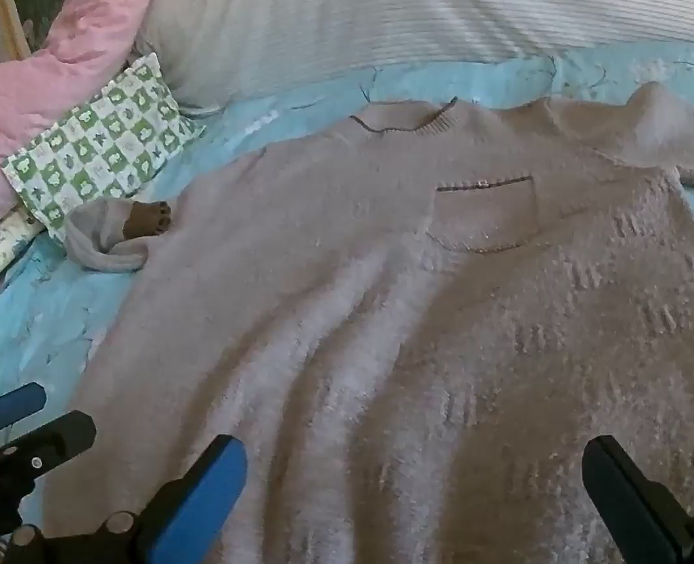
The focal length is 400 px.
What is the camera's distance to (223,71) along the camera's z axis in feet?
1.94

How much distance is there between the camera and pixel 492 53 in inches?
16.43

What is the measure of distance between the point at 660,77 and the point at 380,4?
34.4cm

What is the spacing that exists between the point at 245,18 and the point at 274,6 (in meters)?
0.06

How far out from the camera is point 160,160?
591mm

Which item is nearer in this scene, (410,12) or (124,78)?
(410,12)

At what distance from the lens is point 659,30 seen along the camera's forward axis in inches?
11.88

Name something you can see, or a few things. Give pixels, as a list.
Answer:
- sweater (418, 382)
- chest pocket (485, 211)

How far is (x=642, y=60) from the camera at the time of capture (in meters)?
0.29

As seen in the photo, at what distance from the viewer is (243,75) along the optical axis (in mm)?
588

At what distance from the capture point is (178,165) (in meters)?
0.60

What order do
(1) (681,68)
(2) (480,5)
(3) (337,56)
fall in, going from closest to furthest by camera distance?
(1) (681,68) < (2) (480,5) < (3) (337,56)

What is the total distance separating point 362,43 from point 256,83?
199 millimetres

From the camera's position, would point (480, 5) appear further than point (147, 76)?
No

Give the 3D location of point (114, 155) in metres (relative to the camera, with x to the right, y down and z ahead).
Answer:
(-0.383, -0.212, 0.553)

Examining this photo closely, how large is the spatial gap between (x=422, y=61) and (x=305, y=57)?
0.18m

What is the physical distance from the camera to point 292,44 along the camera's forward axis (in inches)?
20.52

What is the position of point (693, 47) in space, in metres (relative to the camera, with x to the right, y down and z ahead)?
(0.362, -0.286, 0.266)
